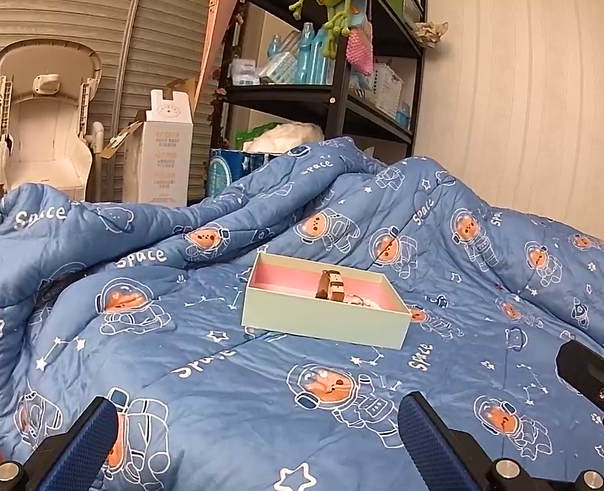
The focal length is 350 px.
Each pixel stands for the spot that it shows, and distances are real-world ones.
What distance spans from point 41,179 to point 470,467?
143.4cm

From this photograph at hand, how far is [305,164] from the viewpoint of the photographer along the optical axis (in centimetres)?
74.3

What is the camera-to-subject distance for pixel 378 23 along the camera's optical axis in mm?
1216

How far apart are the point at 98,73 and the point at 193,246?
123.6 centimetres

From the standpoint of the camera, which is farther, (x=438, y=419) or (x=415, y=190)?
(x=415, y=190)

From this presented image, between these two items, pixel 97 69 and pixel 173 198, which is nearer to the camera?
pixel 173 198

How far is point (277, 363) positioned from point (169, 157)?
589 mm

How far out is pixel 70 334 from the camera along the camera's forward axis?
0.30 metres

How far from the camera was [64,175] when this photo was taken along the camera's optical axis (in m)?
1.13

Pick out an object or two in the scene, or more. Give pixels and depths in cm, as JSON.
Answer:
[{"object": "brown watch", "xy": [330, 283], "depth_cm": 45.9}, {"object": "pale green box", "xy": [320, 320], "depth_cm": 39.7}, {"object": "blue space-print quilt", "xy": [260, 449], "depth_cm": 20.9}, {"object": "baby chair", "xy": [45, 117], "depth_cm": 108.9}, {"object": "white carton", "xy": [165, 151], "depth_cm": 73.0}]

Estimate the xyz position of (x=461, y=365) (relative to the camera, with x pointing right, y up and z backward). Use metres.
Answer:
(0.205, -0.142, -0.392)

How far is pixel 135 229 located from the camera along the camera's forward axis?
447mm

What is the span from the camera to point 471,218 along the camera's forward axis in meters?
0.69

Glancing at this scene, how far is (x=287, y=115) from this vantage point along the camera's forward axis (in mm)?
1378

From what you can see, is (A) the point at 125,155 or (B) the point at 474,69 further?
(B) the point at 474,69

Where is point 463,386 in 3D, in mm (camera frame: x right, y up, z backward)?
(188, -151, -346)

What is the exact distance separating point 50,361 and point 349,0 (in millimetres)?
1038

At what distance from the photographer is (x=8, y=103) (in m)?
0.89
